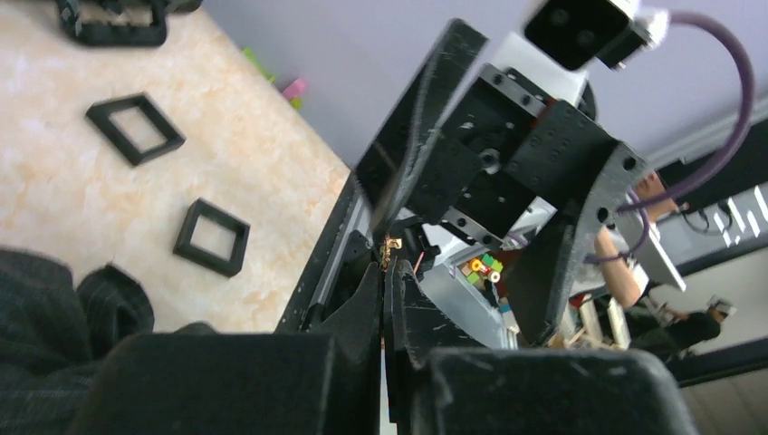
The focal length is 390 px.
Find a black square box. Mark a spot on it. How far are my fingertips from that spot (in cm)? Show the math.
Where the fingertips would meet: at (390, 268), depth ~ 14.9 cm
Black square box: at (227, 266), depth ~ 43.1 cm
Forward = object depth - fingertip depth = 43.1 - 14.9 = 28.2 cm
Right of the fingertips ~ -17.9 cm
Down from the fingertips ~ 3.5 cm
Straight-line distance = sqrt(forward**2 + right**2 + down**2) = sqrt(28.2**2 + (-17.9)**2 + 3.5**2) = 33.6 cm
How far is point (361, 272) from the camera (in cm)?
57.6
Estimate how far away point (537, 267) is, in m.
0.199
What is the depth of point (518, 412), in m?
0.030
